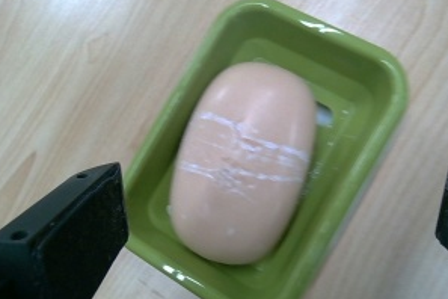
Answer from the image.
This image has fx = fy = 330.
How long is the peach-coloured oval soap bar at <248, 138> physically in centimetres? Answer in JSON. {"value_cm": 9.2}
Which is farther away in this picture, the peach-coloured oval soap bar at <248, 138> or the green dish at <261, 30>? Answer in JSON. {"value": "green dish"}
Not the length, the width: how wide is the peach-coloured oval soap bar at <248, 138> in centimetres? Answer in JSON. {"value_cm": 5.6}
